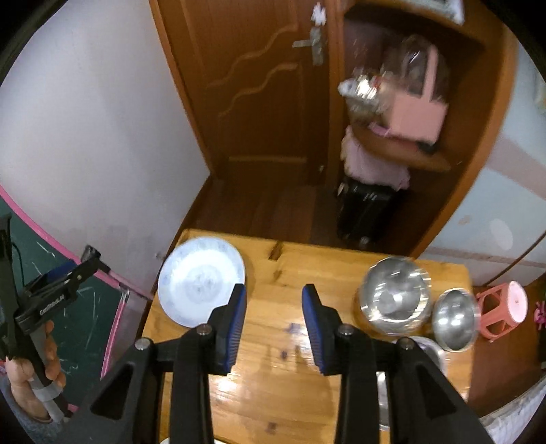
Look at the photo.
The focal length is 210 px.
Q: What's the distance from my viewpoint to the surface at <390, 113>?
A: Around 47.4 centimetres.
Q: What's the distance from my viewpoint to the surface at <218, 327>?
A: Around 7.9 centimetres.
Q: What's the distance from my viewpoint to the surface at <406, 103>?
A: Around 40.8 centimetres.
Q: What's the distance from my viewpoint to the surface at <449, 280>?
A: Around 30.6 centimetres.
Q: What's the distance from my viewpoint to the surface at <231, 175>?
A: Around 148.5 centimetres.
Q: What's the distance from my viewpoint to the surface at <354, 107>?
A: Around 63.1 centimetres.
